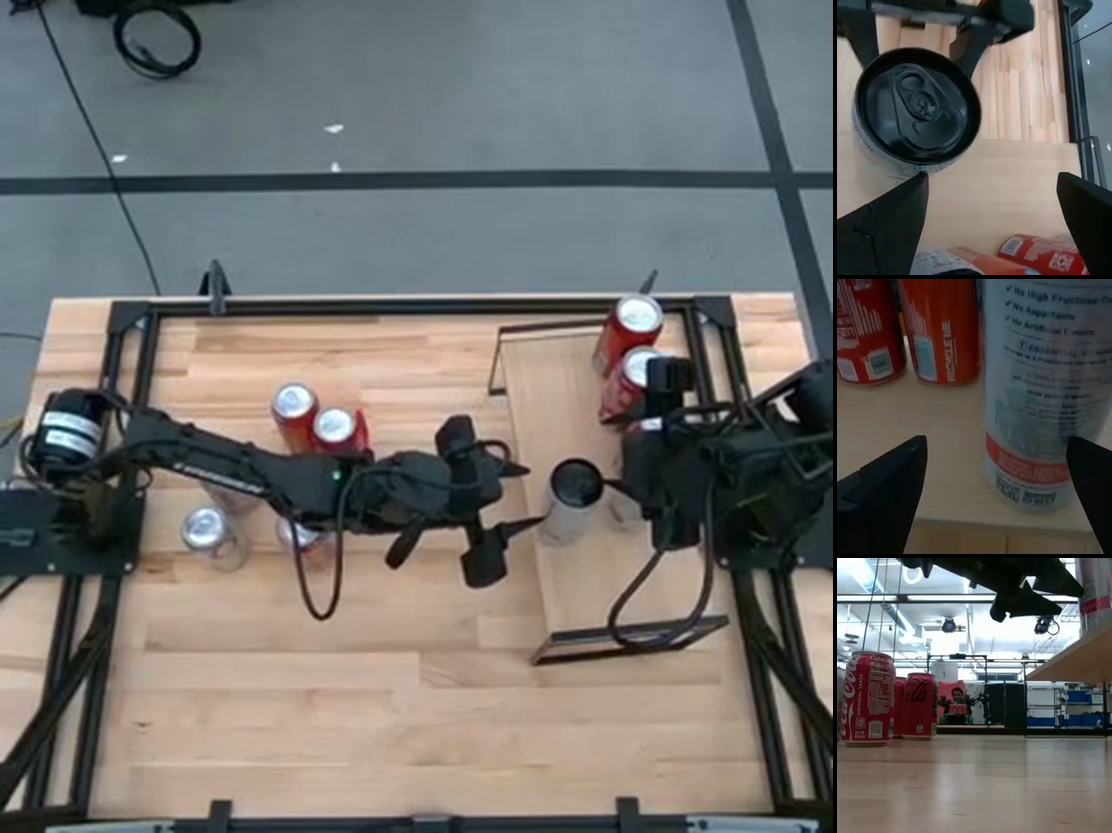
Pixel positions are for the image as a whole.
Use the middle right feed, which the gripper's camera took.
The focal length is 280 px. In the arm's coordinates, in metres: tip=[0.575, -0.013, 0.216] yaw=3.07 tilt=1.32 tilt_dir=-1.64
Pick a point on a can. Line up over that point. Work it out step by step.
Can: at (1074, 374)
Going straight down, the gripper lands at: (996, 543)
Error right in the picture ~ 0.023 m
Error up in the picture ~ 0.000 m
Picture right, in the arm's axes = (cos(yaw), sin(yaw)) = (cos(3.07), sin(3.07)) = (-0.997, 0.072)
Picture up, in the arm's axes = (-sin(yaw), cos(yaw)) = (-0.072, -0.997)
Move = error right * picture right + error up * picture up = 0.023 * (-0.997, 0.072) + 0.000 * (-0.072, -0.997) = (-0.023, 0.002) m
Goal = tip + move = (0.575, -0.013) + (-0.023, 0.002) = (0.552, -0.011) m
Distance to move = sqrt((-0.023)**2 + 0.002**2) = 0.023 m
Lined up to begin with (within 0.02 m)? 0.023 >= 0.02, so no
